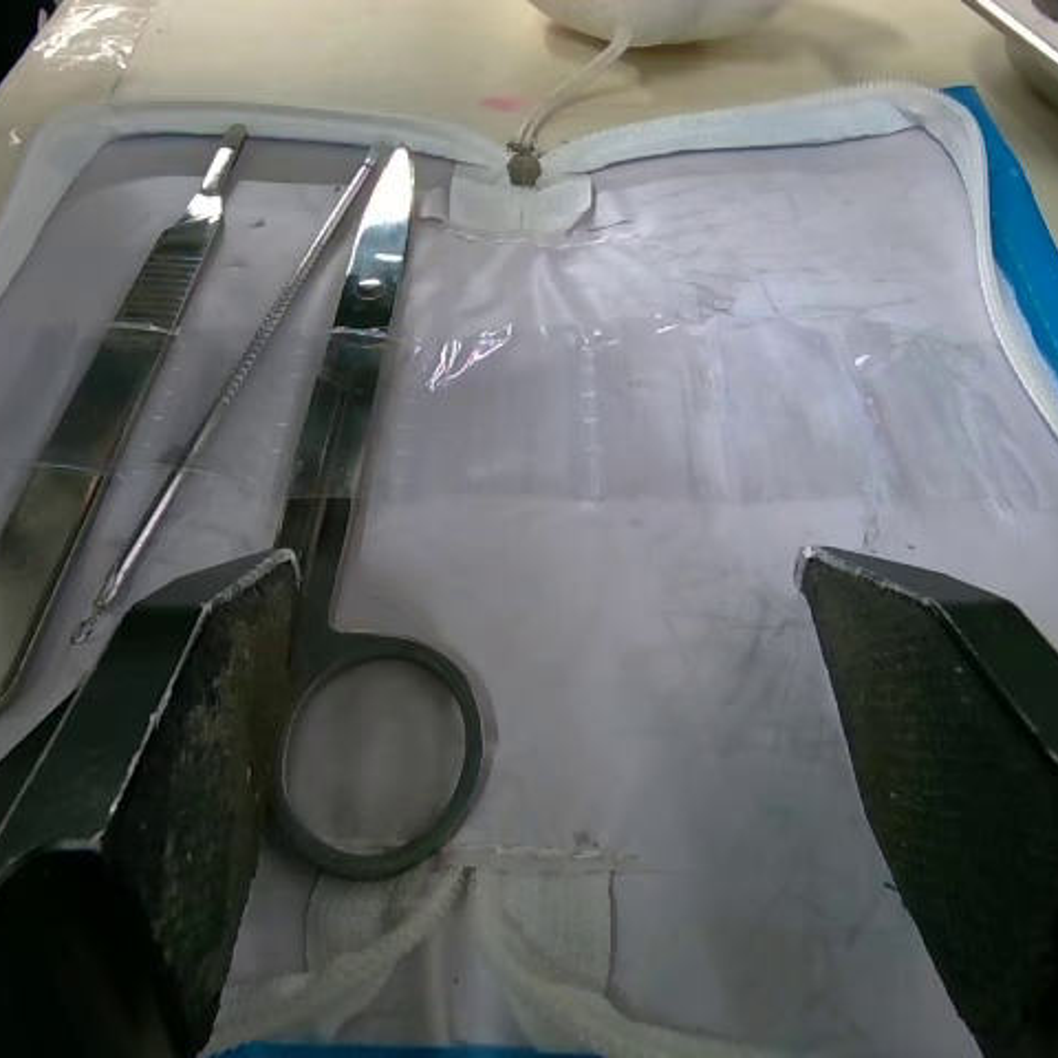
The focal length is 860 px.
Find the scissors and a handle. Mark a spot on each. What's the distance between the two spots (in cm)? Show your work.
Scissors: pixel (318, 516), depth ≈ 10.1 cm
Handle: pixel (342, 651), depth ≈ 9.0 cm
Difference in the image plane ≈ 1.5 cm
Depth difference = 10.1 - 9.0 = 1.1 cm
Distance = √(difference in the image plane² + depth difference²) = √(1.5² + 1.1²) = 1.9 cm
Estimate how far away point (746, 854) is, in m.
0.076
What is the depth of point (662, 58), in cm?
18.6
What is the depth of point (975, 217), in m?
0.133
